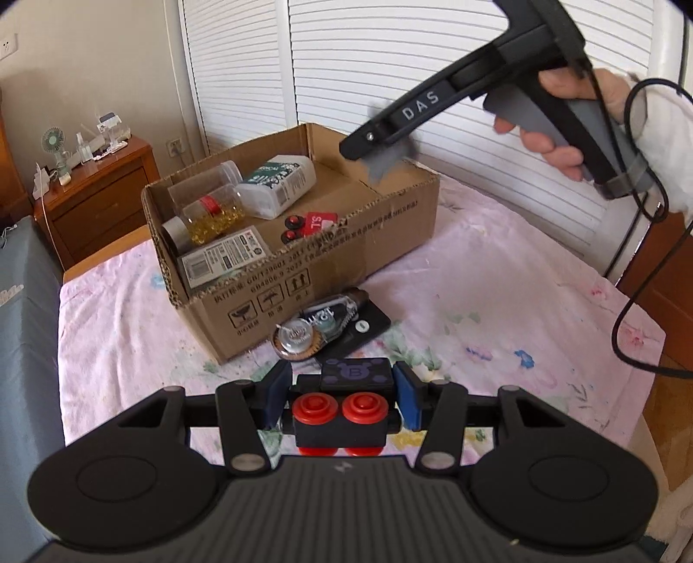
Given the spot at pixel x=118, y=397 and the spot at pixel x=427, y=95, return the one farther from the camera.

spot at pixel x=118, y=397

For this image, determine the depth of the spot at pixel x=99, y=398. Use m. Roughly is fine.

0.22

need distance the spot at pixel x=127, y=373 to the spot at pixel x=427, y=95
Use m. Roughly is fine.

0.31

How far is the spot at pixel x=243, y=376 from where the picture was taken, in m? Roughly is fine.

0.24

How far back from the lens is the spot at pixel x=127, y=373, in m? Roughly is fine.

0.24

